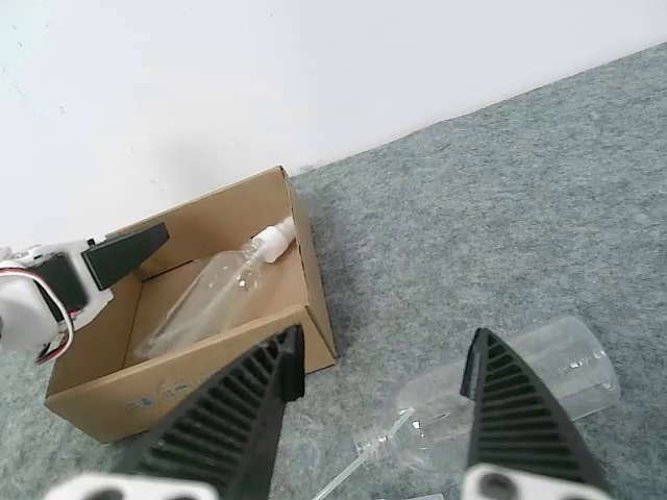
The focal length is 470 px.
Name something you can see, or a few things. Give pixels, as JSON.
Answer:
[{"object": "clear bottle", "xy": [564, 365]}]

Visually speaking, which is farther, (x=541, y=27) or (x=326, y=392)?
(x=541, y=27)

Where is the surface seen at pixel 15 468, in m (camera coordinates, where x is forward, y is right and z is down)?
(0.367, -0.259, 0.171)

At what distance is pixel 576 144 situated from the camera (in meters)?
0.418

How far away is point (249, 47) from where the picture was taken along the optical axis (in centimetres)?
43.7

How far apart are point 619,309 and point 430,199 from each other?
0.614ft

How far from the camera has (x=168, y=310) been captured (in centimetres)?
45.0

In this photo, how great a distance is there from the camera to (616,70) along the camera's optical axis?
0.470 m

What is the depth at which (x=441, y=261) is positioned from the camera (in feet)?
1.248

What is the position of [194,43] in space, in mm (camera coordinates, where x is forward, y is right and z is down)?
(430, -136, -190)

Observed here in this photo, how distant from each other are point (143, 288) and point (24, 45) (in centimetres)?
24.6

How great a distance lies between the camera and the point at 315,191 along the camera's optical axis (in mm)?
506

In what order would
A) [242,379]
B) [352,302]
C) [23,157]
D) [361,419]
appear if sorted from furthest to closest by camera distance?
[23,157]
[352,302]
[361,419]
[242,379]

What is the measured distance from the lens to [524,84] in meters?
0.494

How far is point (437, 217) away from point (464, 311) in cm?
11.2

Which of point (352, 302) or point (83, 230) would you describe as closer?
point (352, 302)

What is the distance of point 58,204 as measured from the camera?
51.6 centimetres

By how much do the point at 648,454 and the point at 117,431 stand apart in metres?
0.344
